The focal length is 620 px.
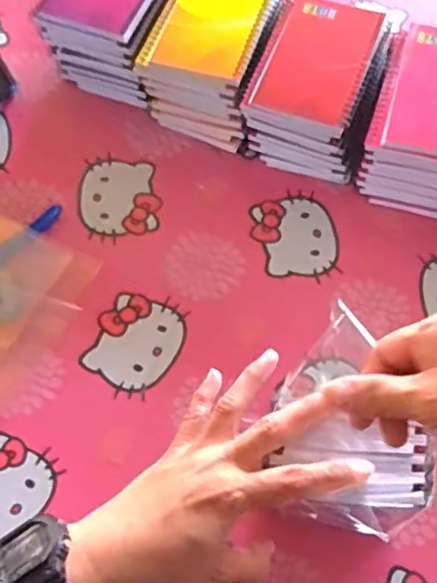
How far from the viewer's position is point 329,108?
0.520 meters

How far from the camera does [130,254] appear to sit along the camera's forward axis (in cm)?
55.9

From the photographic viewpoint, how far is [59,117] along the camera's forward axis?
2.096 feet

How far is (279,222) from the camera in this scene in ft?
1.842

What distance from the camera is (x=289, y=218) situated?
22.16 inches

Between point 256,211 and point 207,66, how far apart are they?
129mm

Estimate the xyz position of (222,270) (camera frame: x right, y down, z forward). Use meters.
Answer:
(0.005, -0.017, 0.542)

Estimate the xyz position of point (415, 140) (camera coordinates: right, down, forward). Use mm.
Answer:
(161, -122, 504)

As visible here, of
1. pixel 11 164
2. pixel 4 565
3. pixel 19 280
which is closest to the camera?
pixel 4 565

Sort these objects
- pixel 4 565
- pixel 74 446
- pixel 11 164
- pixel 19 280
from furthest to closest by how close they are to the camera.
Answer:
pixel 11 164 > pixel 19 280 > pixel 74 446 > pixel 4 565

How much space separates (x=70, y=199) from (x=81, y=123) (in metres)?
0.083

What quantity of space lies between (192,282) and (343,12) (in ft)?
0.894

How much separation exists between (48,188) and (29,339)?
5.88 inches

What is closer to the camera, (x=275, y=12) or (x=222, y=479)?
(x=222, y=479)

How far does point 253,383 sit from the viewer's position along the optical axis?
0.371 m

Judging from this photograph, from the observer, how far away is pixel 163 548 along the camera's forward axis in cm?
31.4

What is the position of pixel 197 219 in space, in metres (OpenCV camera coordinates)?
(-0.016, -0.062, 0.568)

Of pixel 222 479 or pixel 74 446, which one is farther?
pixel 74 446

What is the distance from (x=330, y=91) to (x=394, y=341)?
29.8 cm

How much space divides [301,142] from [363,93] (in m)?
0.067

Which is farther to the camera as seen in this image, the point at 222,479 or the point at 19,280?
the point at 19,280

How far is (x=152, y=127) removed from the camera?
62.2 centimetres

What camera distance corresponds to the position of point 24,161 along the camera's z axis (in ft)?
2.027
